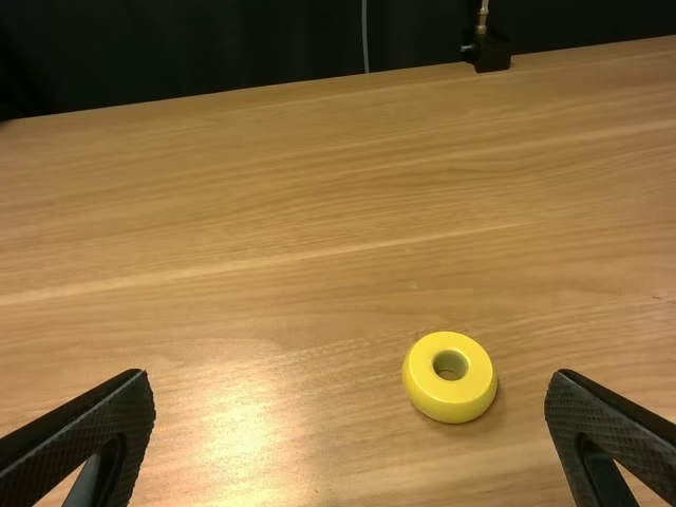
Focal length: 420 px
Depth of the point at (145, 268) from the viewer? In m, please. Roughly is fine.

0.31 metres

does the point at (450, 102) exceed 0.2 metres in distance from the camera

yes

How far does the camera sit from the point at (83, 485)? In m, please. Roughly is fine.

0.06 metres

Measure how much further back the point at (476, 20) is relative to the point at (359, 399). In m, please. Roughly is fine.

0.34 metres

how far away is the point at (552, 452) from the camera in this shot
In m, please. Roughly is fine.

0.20 metres

I need to know if the point at (137, 264) is closer than 0.2 metres to the camera.

no

